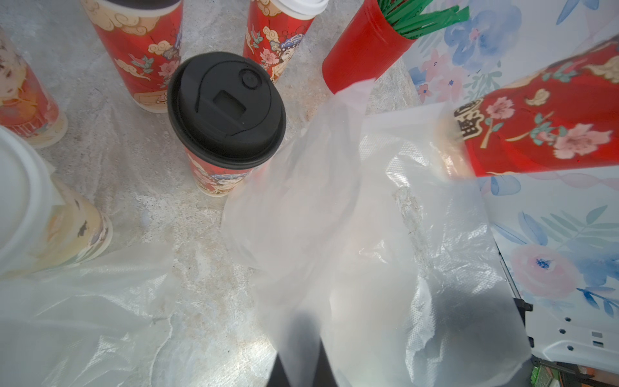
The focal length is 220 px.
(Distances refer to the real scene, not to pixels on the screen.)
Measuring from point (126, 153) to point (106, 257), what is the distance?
0.118 m

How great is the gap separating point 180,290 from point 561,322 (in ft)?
1.720

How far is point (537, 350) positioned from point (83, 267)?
597 millimetres

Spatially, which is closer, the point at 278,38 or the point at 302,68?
the point at 278,38

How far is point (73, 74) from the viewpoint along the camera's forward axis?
26.4 cm

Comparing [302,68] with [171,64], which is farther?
[302,68]

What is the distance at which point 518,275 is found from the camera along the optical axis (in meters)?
0.596

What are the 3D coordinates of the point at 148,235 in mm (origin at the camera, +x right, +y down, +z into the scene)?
(-193, 44, 267)

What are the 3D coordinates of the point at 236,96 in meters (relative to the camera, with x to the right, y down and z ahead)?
(-0.050, -0.069, 0.158)

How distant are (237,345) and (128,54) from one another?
1.076 feet

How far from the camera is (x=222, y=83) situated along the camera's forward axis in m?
0.156

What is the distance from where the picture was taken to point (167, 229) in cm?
27.7

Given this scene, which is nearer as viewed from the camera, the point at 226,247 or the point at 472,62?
the point at 226,247

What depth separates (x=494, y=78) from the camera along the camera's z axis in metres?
0.503

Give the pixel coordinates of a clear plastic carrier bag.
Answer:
(334,218)

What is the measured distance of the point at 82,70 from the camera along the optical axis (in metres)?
0.268

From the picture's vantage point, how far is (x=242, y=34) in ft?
1.229

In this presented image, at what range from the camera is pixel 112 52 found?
206 mm
